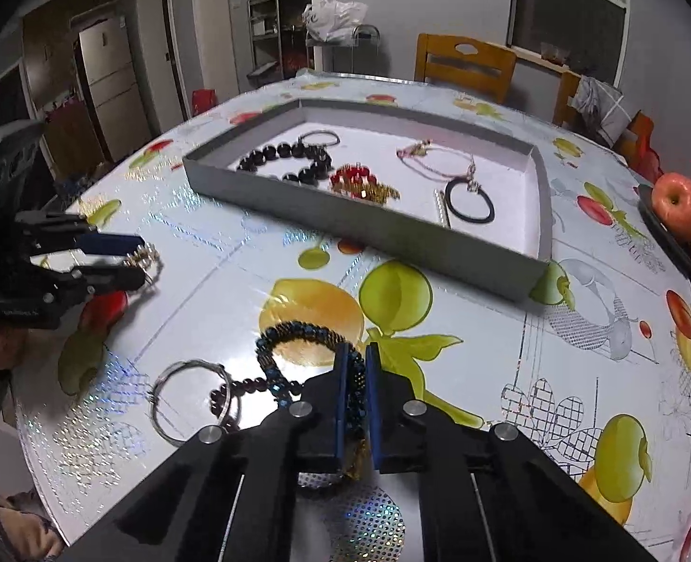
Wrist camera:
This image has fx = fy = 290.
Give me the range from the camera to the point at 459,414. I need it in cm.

Close to 11.5 centimeters.

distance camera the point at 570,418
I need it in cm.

I'd estimate 10.4 centimeters.

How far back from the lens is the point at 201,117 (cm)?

Approximately 42.3 centimeters.

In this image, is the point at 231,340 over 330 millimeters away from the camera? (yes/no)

no

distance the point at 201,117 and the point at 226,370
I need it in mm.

Straight line: 495 millimeters.

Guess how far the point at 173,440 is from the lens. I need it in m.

Somewhere near 0.105 meters.

